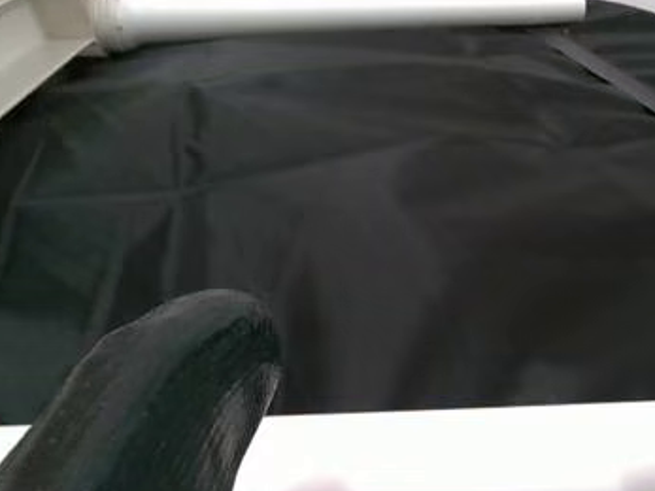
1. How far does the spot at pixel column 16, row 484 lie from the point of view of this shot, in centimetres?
about 6.4 centimetres
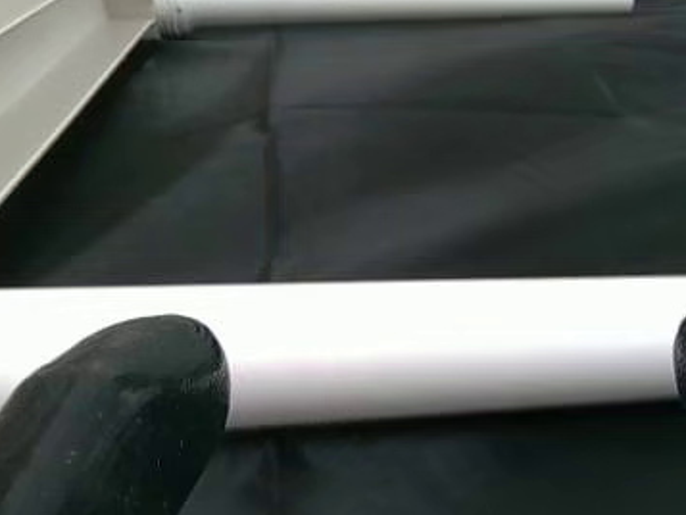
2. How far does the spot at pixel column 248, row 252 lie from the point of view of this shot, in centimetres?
about 28.1 centimetres
